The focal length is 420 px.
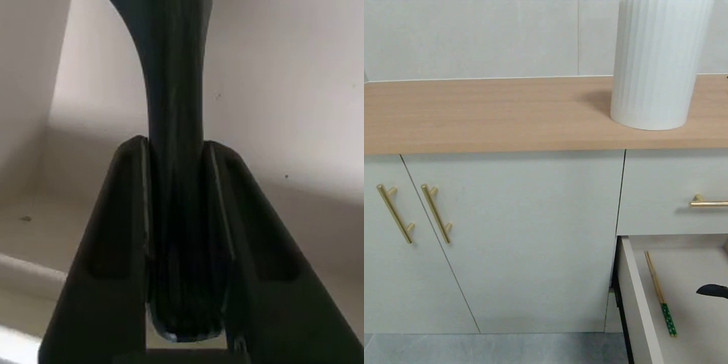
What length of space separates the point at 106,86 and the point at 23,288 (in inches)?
6.75

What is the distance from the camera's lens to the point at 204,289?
0.342ft

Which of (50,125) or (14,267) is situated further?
(50,125)

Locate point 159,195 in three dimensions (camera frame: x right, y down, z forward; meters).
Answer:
(-0.006, 0.003, 0.108)

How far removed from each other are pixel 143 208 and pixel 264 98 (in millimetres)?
241

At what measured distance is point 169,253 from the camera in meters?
0.10

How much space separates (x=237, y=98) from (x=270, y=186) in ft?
0.24

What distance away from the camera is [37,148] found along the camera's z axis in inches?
13.03

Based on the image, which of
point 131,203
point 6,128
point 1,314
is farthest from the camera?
point 6,128

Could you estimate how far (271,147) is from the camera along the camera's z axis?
0.33 meters

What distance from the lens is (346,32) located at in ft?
0.97

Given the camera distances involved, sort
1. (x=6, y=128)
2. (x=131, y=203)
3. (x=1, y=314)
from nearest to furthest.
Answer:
(x=131, y=203) < (x=1, y=314) < (x=6, y=128)

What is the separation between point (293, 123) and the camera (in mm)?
319

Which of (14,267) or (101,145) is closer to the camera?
(14,267)

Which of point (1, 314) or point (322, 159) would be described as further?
point (322, 159)

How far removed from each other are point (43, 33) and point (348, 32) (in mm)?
214

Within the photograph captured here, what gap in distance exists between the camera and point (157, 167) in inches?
4.32

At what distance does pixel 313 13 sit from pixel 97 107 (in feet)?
0.57

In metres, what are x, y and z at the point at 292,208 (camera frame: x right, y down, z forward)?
(0.086, 0.020, 0.337)

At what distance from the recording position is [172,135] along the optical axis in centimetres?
11.1

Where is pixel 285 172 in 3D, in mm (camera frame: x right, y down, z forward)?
(80, -8, 330)

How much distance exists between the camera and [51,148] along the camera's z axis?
0.34 meters

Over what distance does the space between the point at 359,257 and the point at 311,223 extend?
0.05 meters
